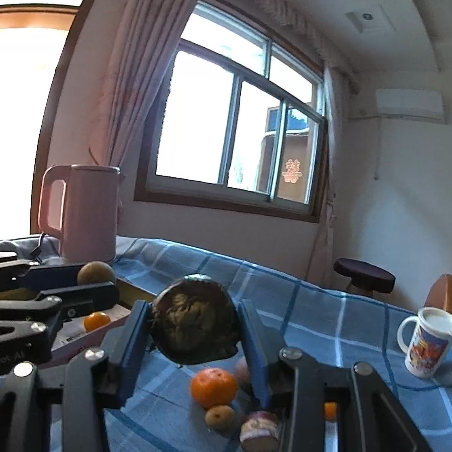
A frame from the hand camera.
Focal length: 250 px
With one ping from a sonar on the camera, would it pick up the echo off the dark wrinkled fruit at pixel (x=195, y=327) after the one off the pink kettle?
no
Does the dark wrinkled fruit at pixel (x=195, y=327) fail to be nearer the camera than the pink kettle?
no
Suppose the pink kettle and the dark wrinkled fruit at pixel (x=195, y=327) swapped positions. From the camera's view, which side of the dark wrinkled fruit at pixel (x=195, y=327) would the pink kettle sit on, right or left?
right
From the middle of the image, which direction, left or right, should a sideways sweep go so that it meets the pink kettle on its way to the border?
left
